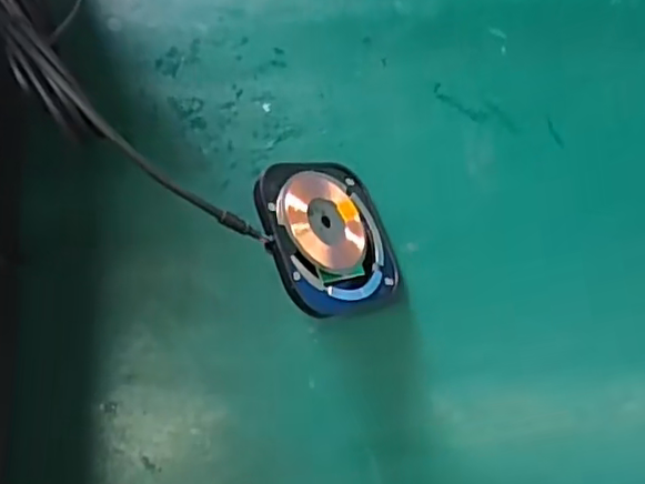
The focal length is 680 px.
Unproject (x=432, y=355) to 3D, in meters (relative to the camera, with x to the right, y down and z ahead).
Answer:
(0.045, 0.047, 0.280)

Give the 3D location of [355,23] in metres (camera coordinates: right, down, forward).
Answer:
(0.015, -0.097, 0.303)

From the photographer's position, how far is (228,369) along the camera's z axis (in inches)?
10.81

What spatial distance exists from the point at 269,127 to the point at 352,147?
3.7 cm

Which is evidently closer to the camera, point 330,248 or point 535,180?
point 330,248

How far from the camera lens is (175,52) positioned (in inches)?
11.83

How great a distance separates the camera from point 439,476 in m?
0.273

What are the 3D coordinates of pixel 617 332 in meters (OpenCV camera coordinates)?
(0.120, 0.037, 0.275)

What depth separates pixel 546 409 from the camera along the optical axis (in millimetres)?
274

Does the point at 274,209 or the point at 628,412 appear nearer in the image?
the point at 274,209

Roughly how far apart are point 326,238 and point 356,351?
52 millimetres

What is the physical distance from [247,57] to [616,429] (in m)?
0.219

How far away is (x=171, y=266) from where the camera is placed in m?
0.277

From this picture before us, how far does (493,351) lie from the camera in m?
0.280

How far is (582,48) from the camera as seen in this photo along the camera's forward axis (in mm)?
297

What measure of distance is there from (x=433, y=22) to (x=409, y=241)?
3.95 inches

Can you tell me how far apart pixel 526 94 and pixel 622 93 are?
41 mm

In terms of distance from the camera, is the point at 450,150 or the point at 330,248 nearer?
the point at 330,248

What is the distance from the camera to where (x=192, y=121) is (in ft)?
0.966

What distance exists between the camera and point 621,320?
0.276 meters

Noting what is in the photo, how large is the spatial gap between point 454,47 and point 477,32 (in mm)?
12
